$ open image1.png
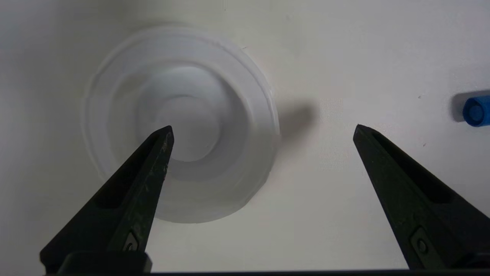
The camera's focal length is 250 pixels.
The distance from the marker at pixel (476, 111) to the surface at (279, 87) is 11 centimeters.
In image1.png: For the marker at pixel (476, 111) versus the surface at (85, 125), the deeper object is the surface at (85, 125).
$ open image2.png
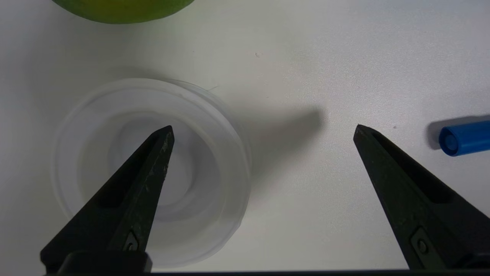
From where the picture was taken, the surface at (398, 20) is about 14 centimeters away.
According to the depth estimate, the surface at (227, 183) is 13 centimeters from the camera.
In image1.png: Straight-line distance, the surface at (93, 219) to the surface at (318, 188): 14 centimeters.
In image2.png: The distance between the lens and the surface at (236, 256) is 18 centimeters.
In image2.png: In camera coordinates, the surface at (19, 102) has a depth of 16 centimeters.
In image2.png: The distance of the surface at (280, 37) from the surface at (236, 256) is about 15 centimeters.
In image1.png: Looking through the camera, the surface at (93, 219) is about 7 centimeters away.
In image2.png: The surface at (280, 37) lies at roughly 14 centimeters from the camera.
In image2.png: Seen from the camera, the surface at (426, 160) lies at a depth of 15 centimeters.
